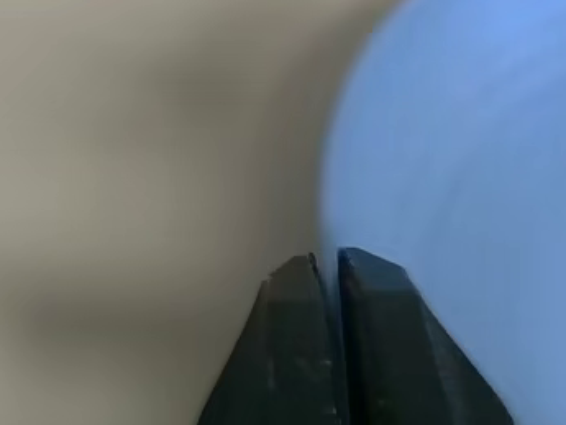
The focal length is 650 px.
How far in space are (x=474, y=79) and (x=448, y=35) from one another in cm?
1.1

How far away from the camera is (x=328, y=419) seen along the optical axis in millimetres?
61

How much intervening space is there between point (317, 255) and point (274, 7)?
73mm

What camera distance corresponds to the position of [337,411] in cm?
6.2

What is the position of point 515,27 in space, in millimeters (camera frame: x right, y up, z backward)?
(53, 42, -148)

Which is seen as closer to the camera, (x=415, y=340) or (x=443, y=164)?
(x=415, y=340)

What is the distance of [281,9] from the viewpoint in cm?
15.8

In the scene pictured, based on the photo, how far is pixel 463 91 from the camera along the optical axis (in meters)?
0.142

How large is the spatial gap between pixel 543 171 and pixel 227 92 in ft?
0.231

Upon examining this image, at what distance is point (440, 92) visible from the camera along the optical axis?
0.140 meters

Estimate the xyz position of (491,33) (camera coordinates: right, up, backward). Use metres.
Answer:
(0.047, 0.040, -0.146)

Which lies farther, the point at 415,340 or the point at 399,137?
the point at 399,137

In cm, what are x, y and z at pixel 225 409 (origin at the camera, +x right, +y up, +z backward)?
(-0.6, -2.0, -6.6)

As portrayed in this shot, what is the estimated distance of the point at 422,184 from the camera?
0.132 m

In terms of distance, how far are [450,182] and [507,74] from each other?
3.2 centimetres

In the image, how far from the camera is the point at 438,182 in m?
0.133

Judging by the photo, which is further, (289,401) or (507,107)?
(507,107)

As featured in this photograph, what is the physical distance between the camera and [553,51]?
0.492 ft

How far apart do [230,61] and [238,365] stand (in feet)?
0.314

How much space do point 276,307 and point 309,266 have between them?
13 millimetres

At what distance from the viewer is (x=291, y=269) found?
0.285 ft
